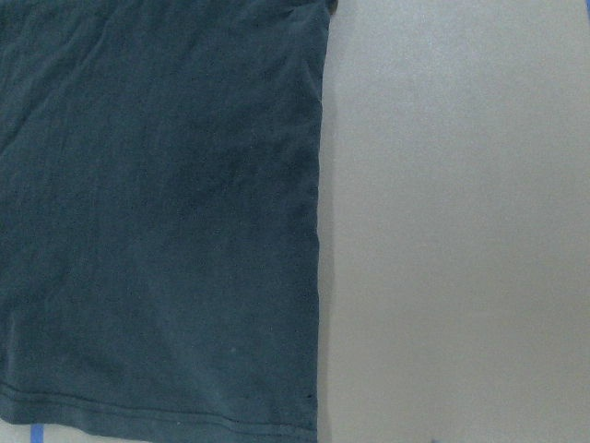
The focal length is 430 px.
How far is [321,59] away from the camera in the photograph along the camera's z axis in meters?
0.300

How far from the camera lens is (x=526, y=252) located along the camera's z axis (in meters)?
0.260

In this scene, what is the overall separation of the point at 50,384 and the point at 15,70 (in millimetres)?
245

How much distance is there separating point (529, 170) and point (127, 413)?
0.306m

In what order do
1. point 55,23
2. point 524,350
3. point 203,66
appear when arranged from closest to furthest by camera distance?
point 524,350, point 203,66, point 55,23

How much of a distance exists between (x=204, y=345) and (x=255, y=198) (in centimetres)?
10.3

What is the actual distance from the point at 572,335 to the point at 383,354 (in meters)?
0.110

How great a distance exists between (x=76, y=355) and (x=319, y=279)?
17.8cm

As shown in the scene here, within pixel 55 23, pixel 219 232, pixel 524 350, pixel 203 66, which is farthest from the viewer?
pixel 55 23

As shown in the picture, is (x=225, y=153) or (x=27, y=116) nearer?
(x=225, y=153)

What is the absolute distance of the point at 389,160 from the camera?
0.283 metres

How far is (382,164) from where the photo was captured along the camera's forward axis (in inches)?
11.15

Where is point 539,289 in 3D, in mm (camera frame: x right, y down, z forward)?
(146, 42, 256)

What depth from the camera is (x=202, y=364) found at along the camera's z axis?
0.281 metres

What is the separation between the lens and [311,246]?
278 millimetres

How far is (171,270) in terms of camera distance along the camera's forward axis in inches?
11.57

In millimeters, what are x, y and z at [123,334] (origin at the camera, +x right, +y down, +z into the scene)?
(-119, 79, 294)

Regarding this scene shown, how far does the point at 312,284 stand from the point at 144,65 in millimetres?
208

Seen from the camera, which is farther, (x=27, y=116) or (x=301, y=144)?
(x=27, y=116)

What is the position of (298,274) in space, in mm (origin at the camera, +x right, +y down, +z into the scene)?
(1, 35, 277)

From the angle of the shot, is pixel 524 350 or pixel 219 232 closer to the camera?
pixel 524 350

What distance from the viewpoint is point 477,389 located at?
0.253 metres

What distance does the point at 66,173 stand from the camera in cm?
31.8
